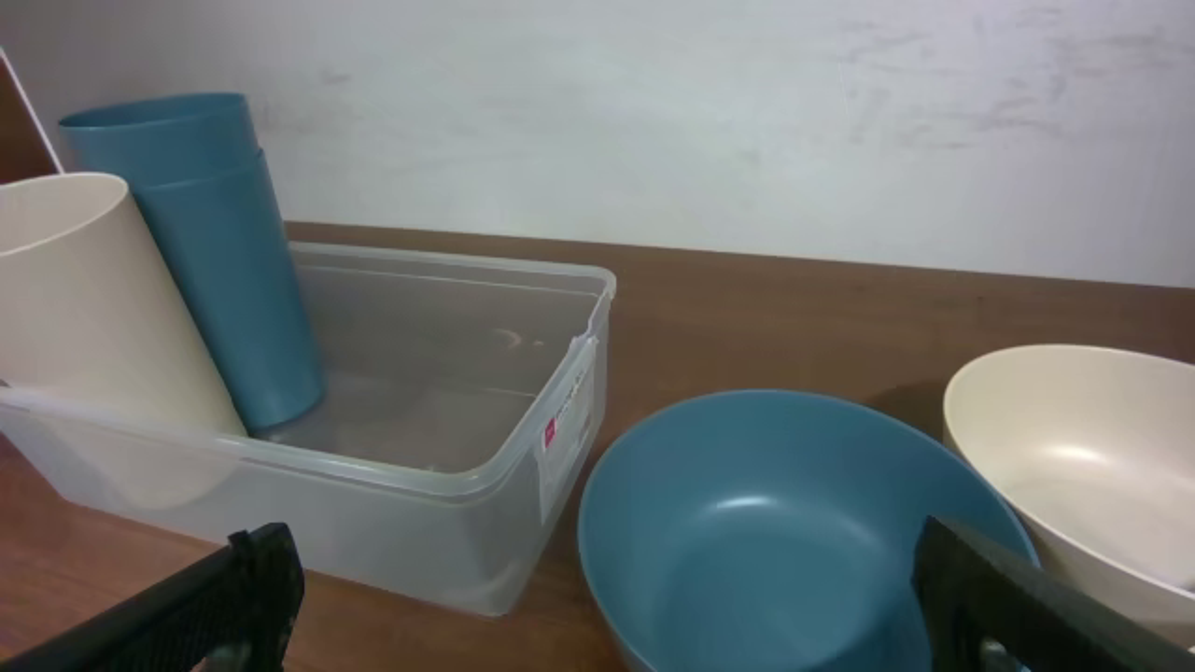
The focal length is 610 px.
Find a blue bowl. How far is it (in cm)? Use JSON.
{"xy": [760, 497], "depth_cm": 31.2}
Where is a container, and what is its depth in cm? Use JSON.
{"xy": [421, 476], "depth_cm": 22.5}
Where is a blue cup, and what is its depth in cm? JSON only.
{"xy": [163, 140], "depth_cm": 29.8}
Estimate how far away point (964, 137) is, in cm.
50.5
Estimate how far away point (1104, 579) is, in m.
0.22
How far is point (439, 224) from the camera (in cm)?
71.2
